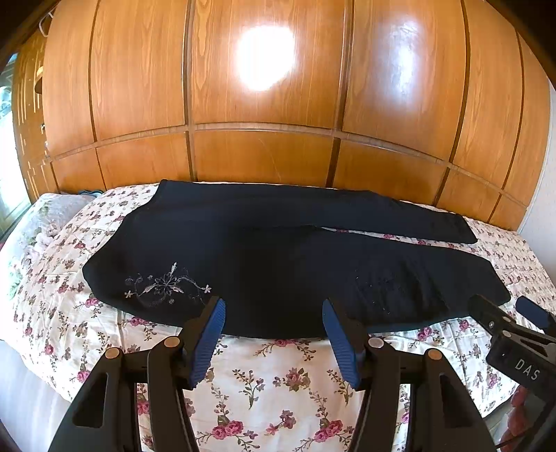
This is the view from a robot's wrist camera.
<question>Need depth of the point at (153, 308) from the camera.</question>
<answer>237 millimetres.</answer>
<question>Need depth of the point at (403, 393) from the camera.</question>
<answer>157 millimetres.</answer>
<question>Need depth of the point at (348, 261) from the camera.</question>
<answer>318 millimetres.</answer>
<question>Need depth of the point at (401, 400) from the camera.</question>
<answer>152 millimetres.</answer>
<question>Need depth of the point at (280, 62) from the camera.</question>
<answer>366 millimetres.</answer>
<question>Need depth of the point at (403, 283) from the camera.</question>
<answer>283 millimetres.</answer>
